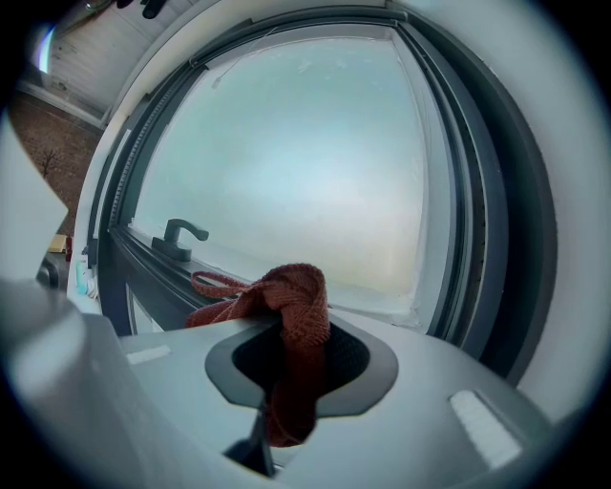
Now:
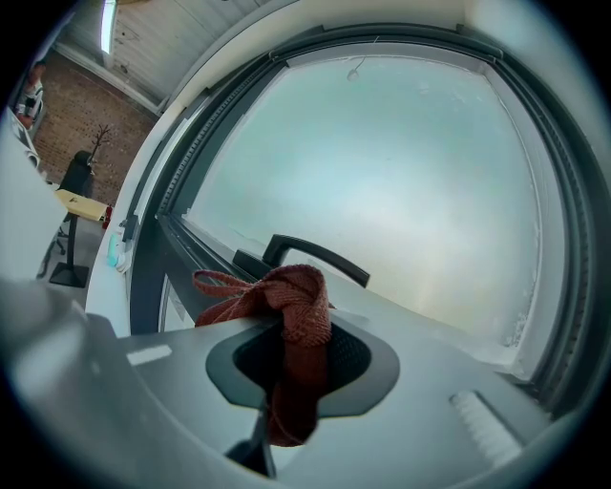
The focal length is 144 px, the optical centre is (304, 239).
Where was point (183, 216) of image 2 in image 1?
[129, 225]
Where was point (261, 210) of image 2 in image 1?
[172, 204]
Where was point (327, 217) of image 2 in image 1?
[205, 198]
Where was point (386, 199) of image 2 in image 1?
[239, 173]
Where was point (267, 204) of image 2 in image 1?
[176, 198]
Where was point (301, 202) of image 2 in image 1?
[192, 191]
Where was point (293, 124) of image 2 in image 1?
[196, 128]
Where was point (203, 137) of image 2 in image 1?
[136, 152]
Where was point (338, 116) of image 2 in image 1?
[224, 114]
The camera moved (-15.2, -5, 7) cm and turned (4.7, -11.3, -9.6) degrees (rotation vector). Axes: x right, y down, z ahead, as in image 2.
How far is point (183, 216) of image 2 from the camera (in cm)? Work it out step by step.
Same point in image 1: (129, 225)
Lens distortion: too large to triangulate
Estimated depth ≈ 36.2 cm
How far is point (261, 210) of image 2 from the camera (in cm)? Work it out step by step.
Same point in image 1: (172, 204)
Lens distortion: too large to triangulate
Estimated depth ≈ 24.9 cm
